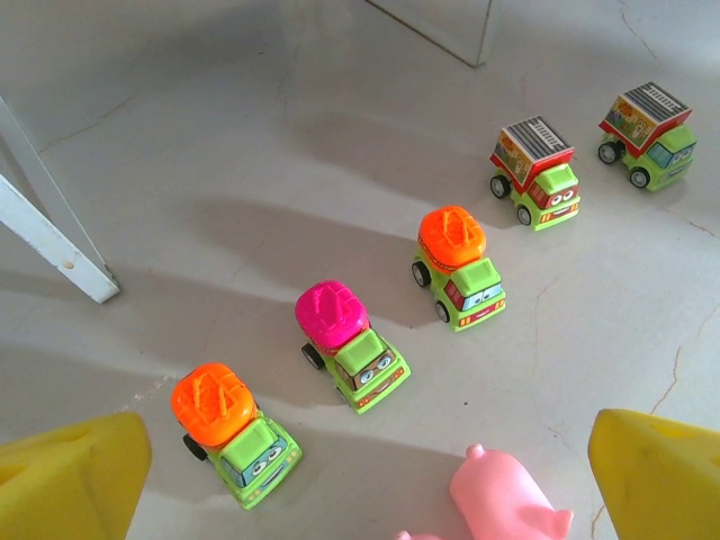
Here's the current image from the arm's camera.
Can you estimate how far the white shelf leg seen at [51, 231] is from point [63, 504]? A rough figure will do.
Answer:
Close to 6 inches.
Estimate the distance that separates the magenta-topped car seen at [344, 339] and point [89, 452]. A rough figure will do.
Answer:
Roughly 4 inches.
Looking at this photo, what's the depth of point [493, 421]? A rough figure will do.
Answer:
I'd say 7 inches.
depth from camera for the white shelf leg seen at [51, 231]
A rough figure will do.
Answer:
It's about 7 inches away.
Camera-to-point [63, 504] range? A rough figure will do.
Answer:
Its depth is about 3 inches.
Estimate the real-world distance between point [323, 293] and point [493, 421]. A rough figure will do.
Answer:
Approximately 4 inches.
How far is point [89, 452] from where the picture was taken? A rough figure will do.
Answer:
That's 3 inches.
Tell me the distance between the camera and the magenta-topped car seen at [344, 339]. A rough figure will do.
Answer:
7 inches or so.
